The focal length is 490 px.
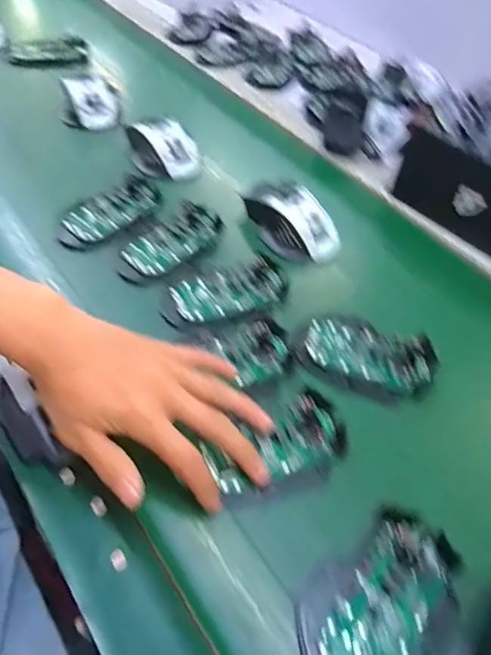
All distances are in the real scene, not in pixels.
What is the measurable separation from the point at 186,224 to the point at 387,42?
2.668ft

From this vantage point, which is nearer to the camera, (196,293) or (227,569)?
(227,569)

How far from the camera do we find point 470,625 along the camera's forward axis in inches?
11.47

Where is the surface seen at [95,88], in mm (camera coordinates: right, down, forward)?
(-190, -302, 623)

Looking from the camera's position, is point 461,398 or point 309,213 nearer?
point 309,213

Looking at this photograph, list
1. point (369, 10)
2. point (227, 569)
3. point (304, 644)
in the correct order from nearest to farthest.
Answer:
point (304, 644) < point (227, 569) < point (369, 10)

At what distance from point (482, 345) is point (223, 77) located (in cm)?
55.9

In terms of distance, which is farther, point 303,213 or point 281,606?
point 303,213

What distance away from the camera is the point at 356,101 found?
0.646 m

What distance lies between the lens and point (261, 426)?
35.0cm

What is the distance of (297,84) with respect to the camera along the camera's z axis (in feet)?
2.336

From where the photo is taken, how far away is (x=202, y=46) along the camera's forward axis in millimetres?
781

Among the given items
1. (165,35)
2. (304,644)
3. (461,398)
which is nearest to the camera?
(304,644)

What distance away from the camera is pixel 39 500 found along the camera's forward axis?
330 mm

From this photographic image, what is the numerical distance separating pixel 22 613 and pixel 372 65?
85.7 cm

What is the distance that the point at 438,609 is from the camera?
0.305m

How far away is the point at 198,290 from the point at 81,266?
0.426 ft

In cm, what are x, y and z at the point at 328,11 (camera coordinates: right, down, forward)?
(18.6, -70.9, 110.7)

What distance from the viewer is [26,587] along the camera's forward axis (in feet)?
1.417

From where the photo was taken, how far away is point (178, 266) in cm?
46.4

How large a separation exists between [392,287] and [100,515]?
2.278 ft

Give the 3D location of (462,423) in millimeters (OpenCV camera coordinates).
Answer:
(311, 137, 706)

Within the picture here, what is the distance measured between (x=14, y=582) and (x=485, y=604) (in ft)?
1.237
